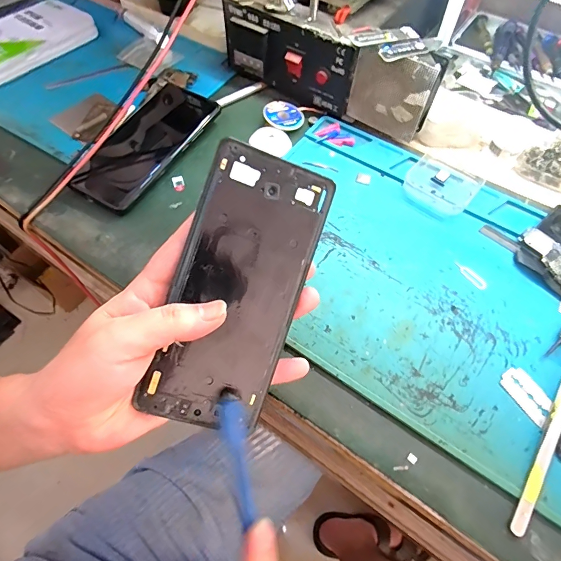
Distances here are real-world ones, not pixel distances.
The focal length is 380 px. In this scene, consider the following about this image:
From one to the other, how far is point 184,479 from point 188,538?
58 mm

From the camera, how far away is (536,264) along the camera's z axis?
12.92 inches

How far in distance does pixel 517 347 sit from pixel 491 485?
0.10 meters

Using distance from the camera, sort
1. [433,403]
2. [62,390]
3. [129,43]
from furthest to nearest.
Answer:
1. [129,43]
2. [433,403]
3. [62,390]

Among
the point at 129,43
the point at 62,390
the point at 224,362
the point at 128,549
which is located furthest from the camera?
the point at 129,43

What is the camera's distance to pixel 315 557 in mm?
892

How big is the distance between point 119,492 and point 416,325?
39.5 cm

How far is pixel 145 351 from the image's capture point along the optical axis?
198 millimetres

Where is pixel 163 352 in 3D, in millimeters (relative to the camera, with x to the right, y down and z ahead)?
(-67, 41, 218)

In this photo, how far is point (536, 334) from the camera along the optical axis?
0.30 meters

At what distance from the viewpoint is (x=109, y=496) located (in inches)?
17.71

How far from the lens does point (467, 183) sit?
0.38 metres

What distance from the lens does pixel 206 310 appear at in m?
0.21

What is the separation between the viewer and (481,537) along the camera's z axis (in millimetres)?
232

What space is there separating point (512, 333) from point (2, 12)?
0.73 metres

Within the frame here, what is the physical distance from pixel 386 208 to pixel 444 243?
0.204ft

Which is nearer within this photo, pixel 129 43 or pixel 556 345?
pixel 556 345

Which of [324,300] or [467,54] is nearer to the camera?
[324,300]

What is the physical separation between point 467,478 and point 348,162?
11.71 inches

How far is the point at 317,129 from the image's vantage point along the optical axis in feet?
1.37

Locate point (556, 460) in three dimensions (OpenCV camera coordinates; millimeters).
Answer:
(185, 121, 255)

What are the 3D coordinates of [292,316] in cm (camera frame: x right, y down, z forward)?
(0.8, 2.3, 23.5)

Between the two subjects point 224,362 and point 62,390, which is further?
point 224,362
